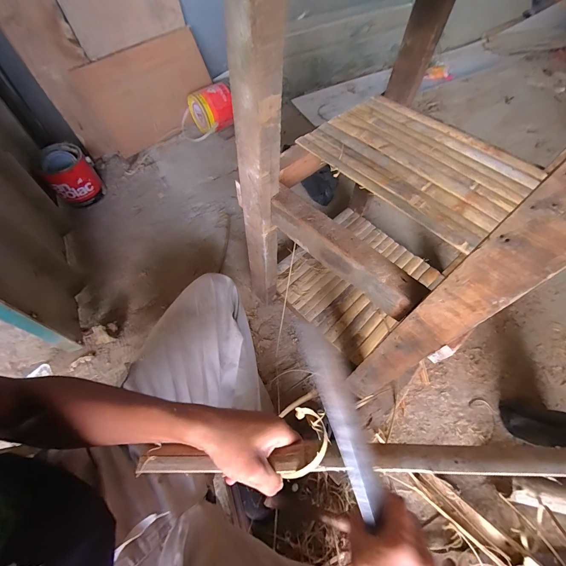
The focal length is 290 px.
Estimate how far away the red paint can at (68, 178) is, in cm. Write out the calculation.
Edge pixels: (47, 146), (96, 202)
Physical span ≈ 26.0 cm
Apparent span = √((96 − 47)² + (202 − 146)²) = 74 px
Depth = focal length × physical span ÷ apparent span = 290 × 26.0 ÷ 74 = 101.9 cm
